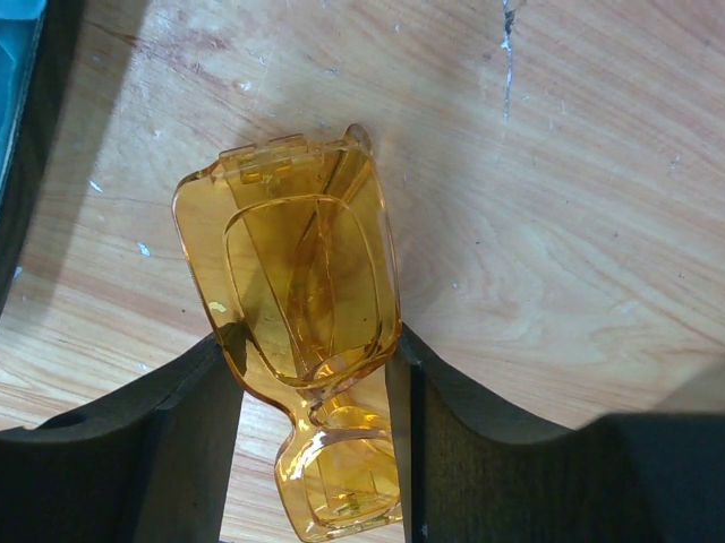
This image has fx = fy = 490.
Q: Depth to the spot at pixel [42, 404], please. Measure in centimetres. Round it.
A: 17 centimetres.
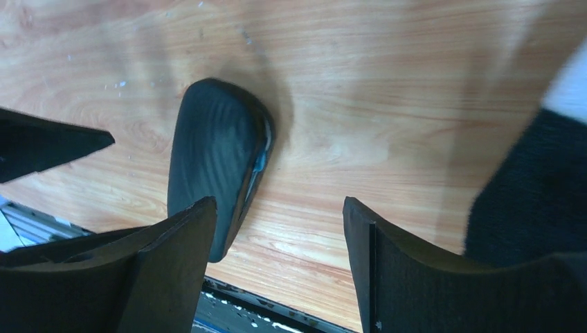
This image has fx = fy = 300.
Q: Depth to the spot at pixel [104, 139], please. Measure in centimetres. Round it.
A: 22 centimetres.
